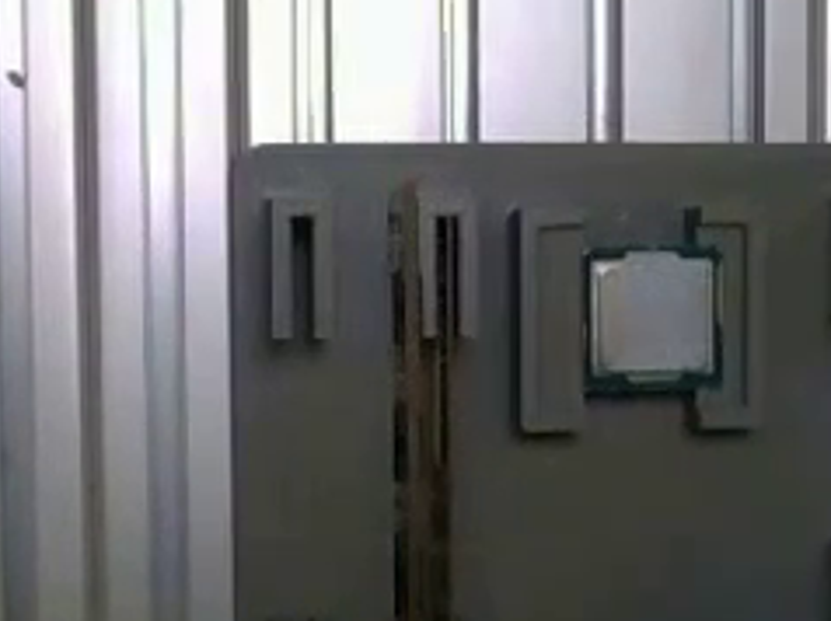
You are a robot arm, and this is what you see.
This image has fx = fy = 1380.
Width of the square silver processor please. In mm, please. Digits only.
33
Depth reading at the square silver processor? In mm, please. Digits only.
351
